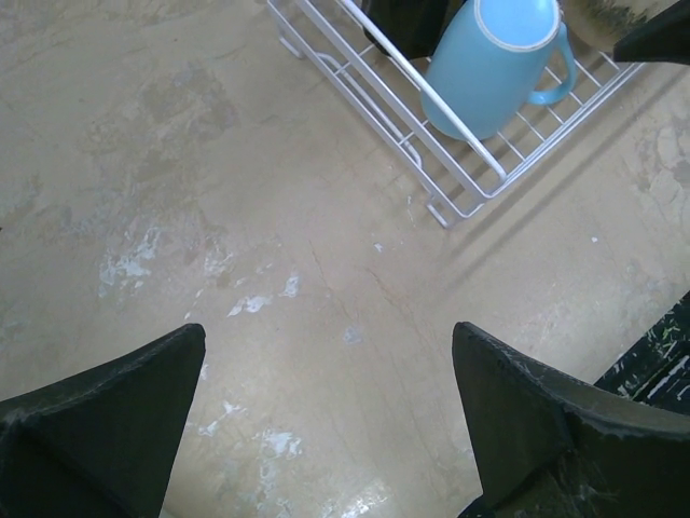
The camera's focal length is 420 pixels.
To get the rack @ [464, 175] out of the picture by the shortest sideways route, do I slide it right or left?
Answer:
right
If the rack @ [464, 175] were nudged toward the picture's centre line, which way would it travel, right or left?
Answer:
left
